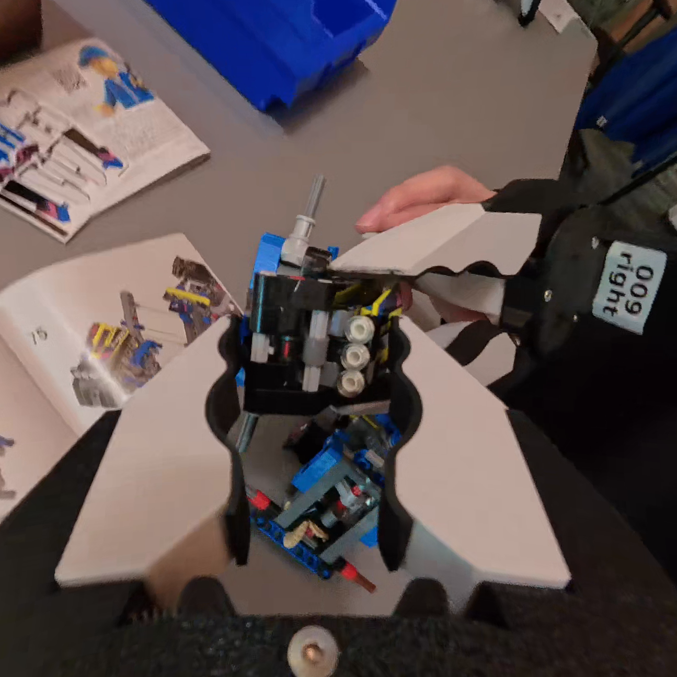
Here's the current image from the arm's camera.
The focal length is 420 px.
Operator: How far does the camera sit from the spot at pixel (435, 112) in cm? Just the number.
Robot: 57.4
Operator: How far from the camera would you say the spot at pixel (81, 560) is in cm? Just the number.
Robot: 6.0
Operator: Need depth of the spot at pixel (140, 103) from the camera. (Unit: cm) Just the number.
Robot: 30.6
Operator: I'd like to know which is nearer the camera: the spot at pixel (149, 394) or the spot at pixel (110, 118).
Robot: spot at pixel (149, 394)
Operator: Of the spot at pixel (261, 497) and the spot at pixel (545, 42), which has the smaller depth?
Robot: spot at pixel (261, 497)
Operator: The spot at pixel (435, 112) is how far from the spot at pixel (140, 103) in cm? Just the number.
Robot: 39.7
